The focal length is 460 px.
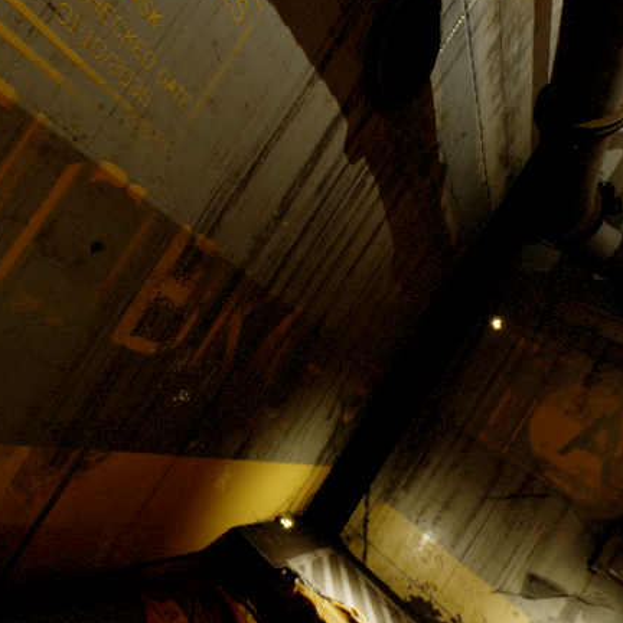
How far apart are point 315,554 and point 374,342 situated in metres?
2.52

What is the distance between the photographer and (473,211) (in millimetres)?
5897

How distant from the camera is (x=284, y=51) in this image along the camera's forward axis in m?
2.44

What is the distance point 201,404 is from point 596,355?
4.88m

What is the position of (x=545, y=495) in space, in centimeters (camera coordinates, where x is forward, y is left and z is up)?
(556, -267, -211)

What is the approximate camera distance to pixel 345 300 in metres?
4.34

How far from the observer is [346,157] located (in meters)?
3.31

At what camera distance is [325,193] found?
3.31 m

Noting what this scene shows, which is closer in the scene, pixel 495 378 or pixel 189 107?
pixel 189 107

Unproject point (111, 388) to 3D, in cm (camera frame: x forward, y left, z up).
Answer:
(259, 116, -44)

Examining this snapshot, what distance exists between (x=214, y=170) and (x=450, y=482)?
5.08m

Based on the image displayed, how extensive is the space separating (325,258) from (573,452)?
4008 mm

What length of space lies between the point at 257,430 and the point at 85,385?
202 centimetres

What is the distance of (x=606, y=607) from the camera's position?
507 cm

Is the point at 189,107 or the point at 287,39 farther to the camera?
the point at 287,39

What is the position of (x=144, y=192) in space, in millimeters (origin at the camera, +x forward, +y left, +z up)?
(2171, 811, 578)

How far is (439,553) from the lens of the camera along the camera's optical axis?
227 inches

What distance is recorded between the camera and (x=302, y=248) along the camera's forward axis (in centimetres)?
341

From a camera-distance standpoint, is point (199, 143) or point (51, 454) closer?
point (199, 143)

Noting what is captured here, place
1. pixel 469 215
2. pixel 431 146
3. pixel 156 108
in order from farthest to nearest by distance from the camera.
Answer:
1. pixel 469 215
2. pixel 431 146
3. pixel 156 108

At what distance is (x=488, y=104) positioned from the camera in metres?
4.75

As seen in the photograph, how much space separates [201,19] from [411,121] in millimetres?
2211

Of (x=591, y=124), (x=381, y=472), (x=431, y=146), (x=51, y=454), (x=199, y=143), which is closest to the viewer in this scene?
(x=199, y=143)
